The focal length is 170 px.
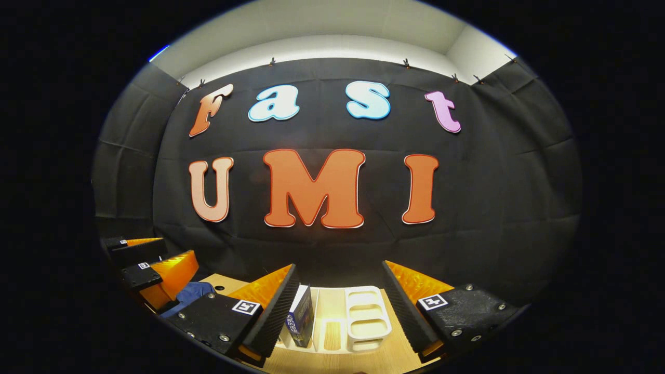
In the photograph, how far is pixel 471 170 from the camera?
54.2 centimetres

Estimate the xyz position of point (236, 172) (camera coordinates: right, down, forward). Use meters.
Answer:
(-0.373, -0.079, 0.560)

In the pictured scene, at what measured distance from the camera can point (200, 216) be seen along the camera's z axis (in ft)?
1.871

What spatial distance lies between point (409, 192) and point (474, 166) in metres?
0.385

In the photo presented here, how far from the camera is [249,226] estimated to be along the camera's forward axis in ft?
1.899

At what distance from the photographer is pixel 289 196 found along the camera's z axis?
1.829ft

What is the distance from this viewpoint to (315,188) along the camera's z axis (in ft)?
1.798

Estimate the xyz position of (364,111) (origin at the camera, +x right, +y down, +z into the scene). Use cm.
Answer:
(11.3, -32.9, 54.3)

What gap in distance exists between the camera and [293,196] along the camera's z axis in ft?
1.814

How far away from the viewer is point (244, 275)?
24.29 inches

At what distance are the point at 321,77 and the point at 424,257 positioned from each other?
3.138 feet

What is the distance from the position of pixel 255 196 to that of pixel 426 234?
67.3 cm

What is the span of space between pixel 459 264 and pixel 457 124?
2.446ft

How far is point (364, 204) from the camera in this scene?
21.84 inches

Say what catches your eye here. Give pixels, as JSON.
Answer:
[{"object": "blue book", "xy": [302, 318]}, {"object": "white rack", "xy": [367, 317]}]
